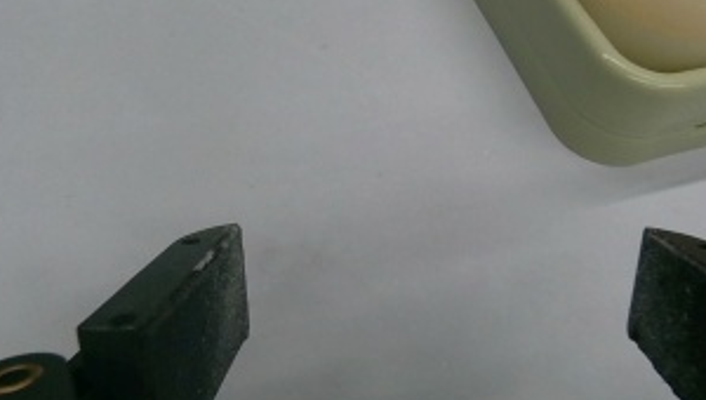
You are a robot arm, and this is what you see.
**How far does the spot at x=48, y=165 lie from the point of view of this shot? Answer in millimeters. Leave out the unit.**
152

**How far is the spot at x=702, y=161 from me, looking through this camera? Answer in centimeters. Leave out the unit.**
16.3

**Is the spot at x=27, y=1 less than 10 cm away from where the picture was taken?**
No

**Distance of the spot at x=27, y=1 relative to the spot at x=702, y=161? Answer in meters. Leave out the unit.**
0.237

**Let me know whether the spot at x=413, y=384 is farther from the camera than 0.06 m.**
Yes

